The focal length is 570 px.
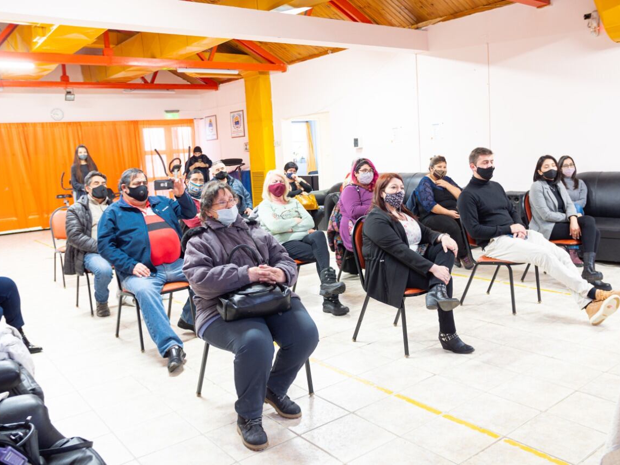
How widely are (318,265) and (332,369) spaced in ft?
5.03

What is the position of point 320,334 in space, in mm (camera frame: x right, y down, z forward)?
(79, 740, 4081)

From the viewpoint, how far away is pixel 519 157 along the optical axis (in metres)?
7.15

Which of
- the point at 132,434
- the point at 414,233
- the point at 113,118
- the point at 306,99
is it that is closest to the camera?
the point at 132,434

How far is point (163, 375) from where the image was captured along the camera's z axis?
11.5ft

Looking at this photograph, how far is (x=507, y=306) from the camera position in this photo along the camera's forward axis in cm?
444

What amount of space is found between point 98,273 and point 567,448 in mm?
3838

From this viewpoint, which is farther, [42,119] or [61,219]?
[42,119]

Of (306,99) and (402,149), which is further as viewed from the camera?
(306,99)

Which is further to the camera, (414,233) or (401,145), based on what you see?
(401,145)

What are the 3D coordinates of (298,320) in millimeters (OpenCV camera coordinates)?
(-59, 433, 2788)

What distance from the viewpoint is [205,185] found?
10.0 ft

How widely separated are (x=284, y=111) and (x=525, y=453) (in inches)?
375

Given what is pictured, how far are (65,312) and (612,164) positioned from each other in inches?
232

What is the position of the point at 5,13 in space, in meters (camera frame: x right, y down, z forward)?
(-2.49, -1.79, 4.65)

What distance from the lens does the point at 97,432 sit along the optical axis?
282 centimetres

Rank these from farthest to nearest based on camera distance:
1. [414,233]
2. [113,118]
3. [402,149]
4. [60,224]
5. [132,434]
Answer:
[113,118] → [402,149] → [60,224] → [414,233] → [132,434]

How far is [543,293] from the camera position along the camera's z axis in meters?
4.75

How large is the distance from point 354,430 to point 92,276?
5087mm

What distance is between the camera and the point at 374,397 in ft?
9.90

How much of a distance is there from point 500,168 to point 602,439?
5.38 m

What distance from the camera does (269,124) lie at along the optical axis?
38.3 ft

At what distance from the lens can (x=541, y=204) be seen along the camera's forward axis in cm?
499
